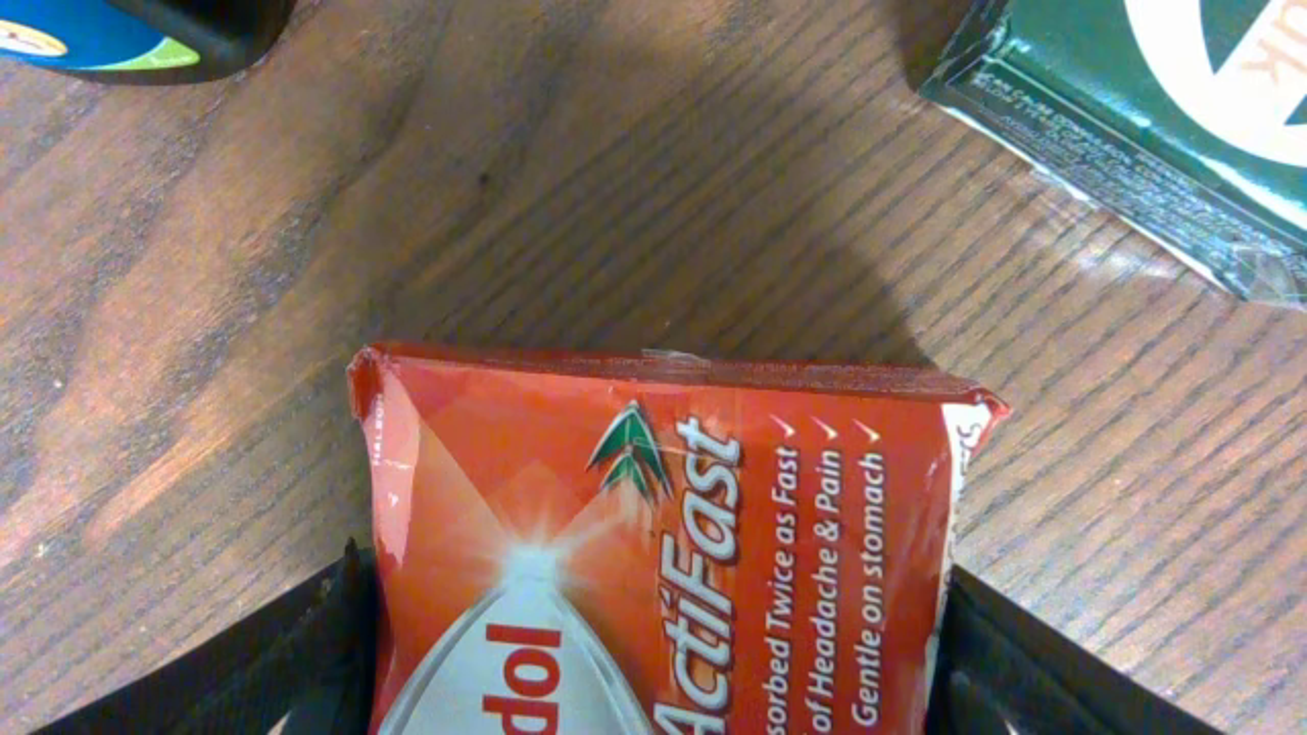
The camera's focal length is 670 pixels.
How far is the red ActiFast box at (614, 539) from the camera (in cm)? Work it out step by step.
Actual size ≈ 6.9 cm
Endpoints: (374, 539), (948, 539)
Size in the image = 948 - 374 = 574 px
Distance from the camera = focal length × actual size / size in the image = 670 × 6.9 / 574 = 8.1 cm
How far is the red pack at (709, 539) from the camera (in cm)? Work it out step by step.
Actual size ≈ 6.9 cm
Endpoints: (374, 539), (950, 539)
Size in the image = 950 - 374 = 576 px
Distance from the camera = focal length × actual size / size in the image = 670 × 6.9 / 576 = 8.0 cm
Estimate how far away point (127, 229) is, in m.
0.12
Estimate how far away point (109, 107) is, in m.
0.12
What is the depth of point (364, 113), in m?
0.11
